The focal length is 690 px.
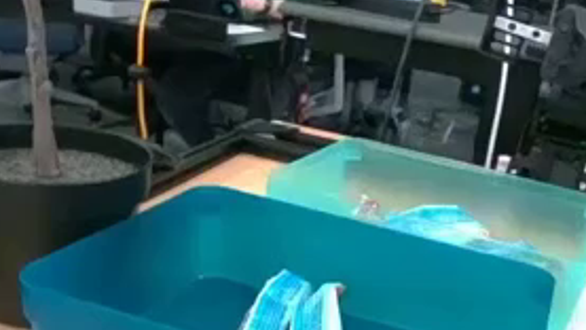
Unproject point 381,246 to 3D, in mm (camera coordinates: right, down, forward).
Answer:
(61, 56, 465)

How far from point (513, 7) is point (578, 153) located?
0.711 ft

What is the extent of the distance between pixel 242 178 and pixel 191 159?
2.16 inches

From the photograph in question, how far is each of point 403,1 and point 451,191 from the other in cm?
62.9

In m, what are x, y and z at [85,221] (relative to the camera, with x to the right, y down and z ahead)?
(-0.115, 0.033, 0.405)

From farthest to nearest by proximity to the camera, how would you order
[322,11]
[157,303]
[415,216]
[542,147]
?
[322,11] → [542,147] → [415,216] → [157,303]

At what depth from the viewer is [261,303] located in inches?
16.51

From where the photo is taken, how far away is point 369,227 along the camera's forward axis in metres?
0.467

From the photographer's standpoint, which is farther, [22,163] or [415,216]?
[415,216]

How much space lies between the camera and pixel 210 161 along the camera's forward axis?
0.767m

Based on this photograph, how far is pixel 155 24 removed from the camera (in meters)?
2.155

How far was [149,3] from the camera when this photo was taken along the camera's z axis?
2.260 metres

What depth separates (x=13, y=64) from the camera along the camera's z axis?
3798mm

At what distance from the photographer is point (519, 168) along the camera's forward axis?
75.7cm

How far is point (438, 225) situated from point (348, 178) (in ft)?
0.403

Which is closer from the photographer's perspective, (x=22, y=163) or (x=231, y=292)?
(x=22, y=163)

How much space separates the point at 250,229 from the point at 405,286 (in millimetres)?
120

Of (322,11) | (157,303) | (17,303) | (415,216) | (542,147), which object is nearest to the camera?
(17,303)

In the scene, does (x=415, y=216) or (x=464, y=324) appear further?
(x=415, y=216)

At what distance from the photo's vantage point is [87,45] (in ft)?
10.950

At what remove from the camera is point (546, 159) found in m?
0.717

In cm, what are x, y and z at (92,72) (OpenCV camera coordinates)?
(-88.3, -39.9, 331.5)

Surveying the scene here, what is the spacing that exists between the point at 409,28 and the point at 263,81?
4.194 feet
